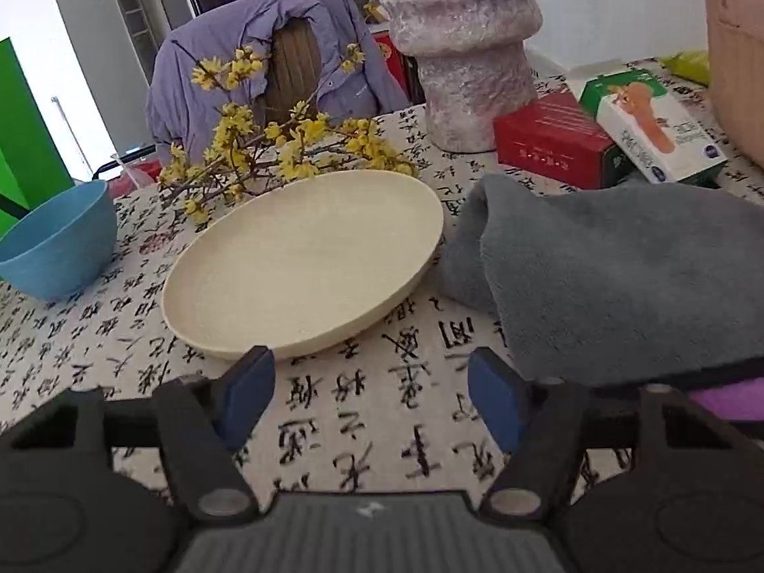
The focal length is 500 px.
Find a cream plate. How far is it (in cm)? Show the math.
Location: (303, 264)
Edges: (168, 325), (442, 208)
Size in pixels = sqrt((442 - 168)^2 + (325 - 208)^2) = 298 px
True size ≈ 19.0 cm
Depth = focal length * true size / size in pixels = 500 * 19.0 / 298 = 31.9 cm
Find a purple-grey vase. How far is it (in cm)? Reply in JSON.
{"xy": [457, 11], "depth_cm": 35.6}
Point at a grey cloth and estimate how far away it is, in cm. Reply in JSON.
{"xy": [637, 279], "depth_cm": 18.4}
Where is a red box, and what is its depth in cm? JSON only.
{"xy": [551, 138], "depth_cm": 34.2}
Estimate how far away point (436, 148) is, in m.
0.459
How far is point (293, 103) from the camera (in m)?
1.056
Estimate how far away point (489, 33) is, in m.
0.361
